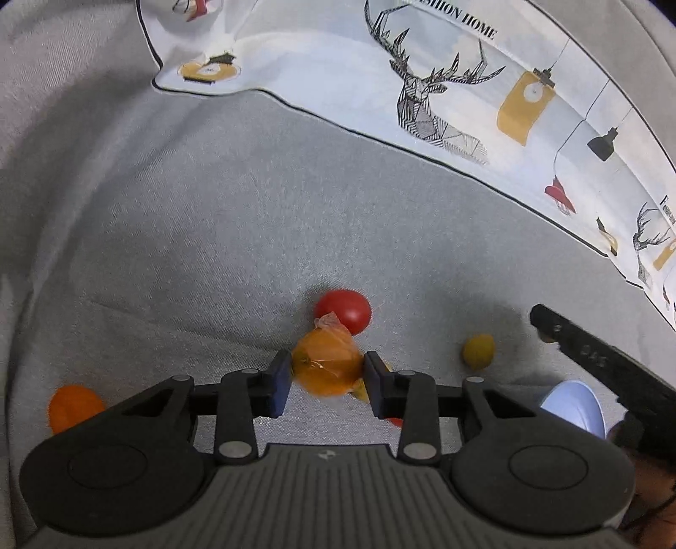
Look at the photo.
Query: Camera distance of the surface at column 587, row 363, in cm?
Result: 12.7 cm
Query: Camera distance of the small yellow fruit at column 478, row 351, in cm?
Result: 21.9 cm
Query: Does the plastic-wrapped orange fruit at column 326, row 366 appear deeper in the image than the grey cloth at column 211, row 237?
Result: no
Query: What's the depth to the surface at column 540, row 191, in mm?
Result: 347 mm
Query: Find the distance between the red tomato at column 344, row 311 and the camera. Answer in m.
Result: 0.183 m
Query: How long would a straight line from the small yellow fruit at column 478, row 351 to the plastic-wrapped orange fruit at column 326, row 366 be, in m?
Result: 0.143 m
